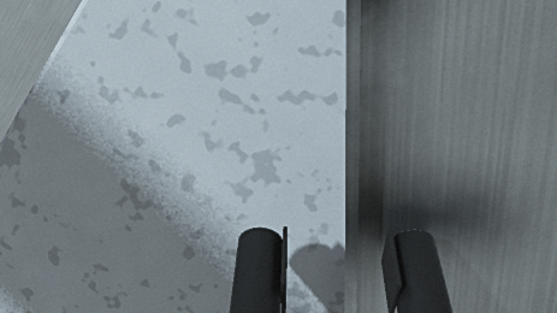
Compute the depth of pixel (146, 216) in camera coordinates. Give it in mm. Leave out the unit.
141

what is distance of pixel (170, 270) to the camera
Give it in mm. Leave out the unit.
146

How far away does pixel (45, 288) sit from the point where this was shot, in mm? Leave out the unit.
155

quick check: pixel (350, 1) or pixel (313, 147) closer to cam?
pixel (350, 1)

